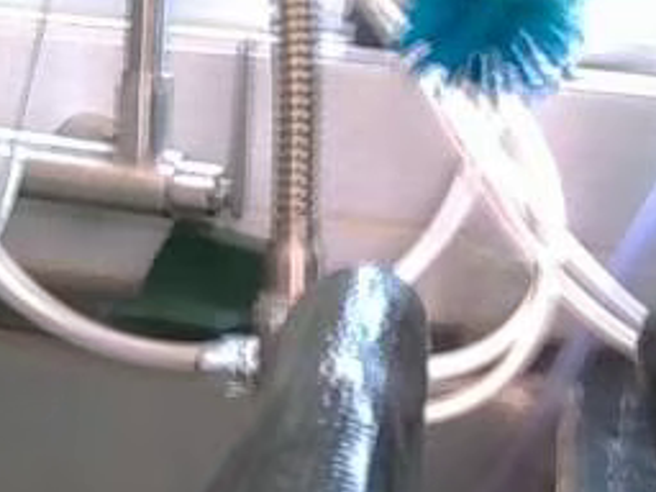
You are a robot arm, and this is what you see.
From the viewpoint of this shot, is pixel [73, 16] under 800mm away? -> Yes.
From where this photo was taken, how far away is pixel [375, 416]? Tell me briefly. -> The camera sees pixel [375, 416] at a depth of 71mm.
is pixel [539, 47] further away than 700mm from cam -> No.
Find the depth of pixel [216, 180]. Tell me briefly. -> The distance from the camera to pixel [216, 180] is 473mm.
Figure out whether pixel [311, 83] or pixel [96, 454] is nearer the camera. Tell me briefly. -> Of pixel [96, 454] and pixel [311, 83], the camera is closer to pixel [311, 83].
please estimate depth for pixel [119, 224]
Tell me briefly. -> Pixel [119, 224] is at a depth of 514mm.
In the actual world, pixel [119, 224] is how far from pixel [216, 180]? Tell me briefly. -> The distance separating pixel [119, 224] and pixel [216, 180] is roughly 68mm.
